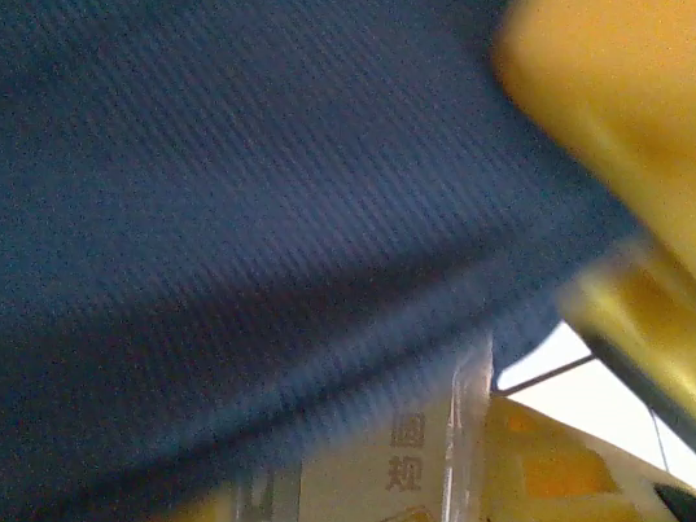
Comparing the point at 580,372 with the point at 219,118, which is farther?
the point at 580,372

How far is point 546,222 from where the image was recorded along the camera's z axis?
52 mm

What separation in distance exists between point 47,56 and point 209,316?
35 millimetres

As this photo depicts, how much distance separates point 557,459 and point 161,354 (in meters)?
0.05

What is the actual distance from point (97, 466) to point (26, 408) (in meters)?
0.01

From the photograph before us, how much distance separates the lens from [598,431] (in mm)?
251

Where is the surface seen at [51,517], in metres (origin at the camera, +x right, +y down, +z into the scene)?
(-0.030, 0.026, 0.051)

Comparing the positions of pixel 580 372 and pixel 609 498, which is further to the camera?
pixel 580 372

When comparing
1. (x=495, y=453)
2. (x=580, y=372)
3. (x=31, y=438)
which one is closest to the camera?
(x=31, y=438)

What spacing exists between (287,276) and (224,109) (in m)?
0.02

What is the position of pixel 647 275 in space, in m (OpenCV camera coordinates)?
(0.027, 0.001, 0.048)

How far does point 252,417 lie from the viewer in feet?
0.18

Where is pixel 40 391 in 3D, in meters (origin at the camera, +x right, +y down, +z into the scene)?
(-0.033, 0.014, 0.054)

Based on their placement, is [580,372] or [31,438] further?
[580,372]

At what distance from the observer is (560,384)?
0.24m

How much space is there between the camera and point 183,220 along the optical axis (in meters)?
0.06

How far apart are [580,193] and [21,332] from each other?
6.0 cm

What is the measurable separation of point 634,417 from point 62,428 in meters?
0.28

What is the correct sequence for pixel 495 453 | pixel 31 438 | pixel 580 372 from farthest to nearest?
pixel 580 372 → pixel 495 453 → pixel 31 438

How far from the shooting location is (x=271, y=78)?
0.183 feet

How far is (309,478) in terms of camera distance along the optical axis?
6.5 cm

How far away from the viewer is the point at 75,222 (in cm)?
5.6

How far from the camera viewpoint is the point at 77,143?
0.06 m
